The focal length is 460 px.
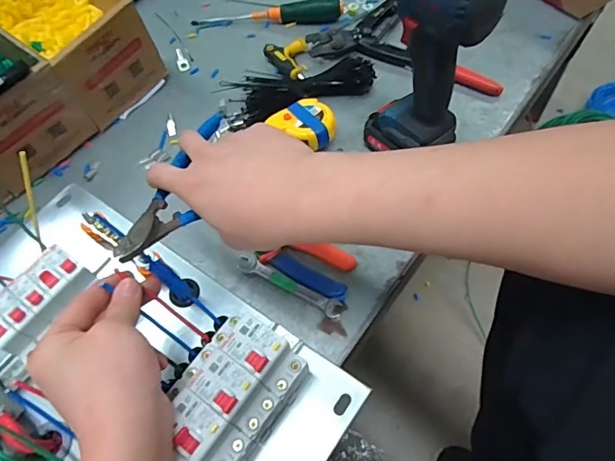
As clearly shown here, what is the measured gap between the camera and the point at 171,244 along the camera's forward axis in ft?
1.653

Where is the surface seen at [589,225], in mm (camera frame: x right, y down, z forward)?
(140, -3, 226)

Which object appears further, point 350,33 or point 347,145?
point 350,33

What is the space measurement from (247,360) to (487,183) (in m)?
0.215

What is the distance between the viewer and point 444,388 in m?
0.818

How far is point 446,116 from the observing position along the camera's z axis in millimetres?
489

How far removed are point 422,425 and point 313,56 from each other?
2.086ft

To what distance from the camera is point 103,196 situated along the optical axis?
0.546 metres

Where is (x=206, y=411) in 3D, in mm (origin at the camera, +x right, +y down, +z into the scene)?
(-74, 132, 332)

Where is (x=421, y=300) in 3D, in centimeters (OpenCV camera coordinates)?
(22.7, 13.9, 91.0)

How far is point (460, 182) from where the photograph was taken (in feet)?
0.810

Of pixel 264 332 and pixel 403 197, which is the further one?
pixel 264 332

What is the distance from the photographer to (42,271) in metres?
0.403

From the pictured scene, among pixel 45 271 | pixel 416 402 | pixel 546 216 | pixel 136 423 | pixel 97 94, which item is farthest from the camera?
pixel 416 402

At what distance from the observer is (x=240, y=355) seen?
0.351 m

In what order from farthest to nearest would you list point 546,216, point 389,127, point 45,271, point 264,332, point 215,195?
point 389,127
point 45,271
point 264,332
point 215,195
point 546,216

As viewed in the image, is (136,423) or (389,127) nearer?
(136,423)

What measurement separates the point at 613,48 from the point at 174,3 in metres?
1.272

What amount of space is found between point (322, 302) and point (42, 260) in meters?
0.261

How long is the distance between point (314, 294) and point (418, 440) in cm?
47.8

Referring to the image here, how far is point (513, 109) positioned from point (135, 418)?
0.535 m

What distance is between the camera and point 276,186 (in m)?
0.294

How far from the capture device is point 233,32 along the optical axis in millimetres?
704
